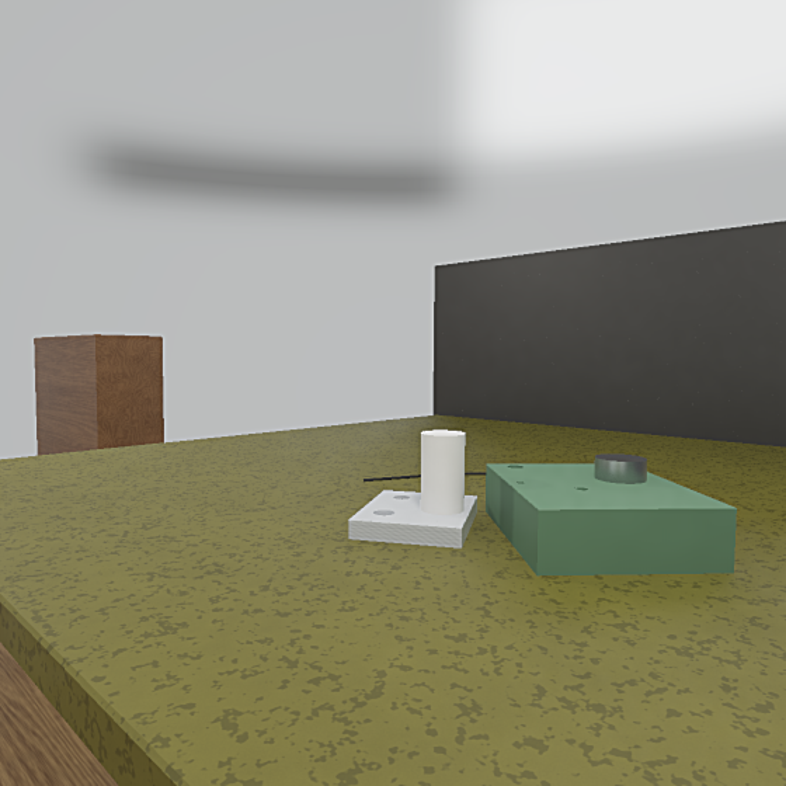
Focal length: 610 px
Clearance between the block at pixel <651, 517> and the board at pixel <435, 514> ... 0.009 m
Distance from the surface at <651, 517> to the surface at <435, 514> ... 0.168 m
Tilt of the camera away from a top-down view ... 87 degrees
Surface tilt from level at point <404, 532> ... 90 degrees
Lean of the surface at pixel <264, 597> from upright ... 90 degrees
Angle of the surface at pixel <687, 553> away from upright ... 0 degrees
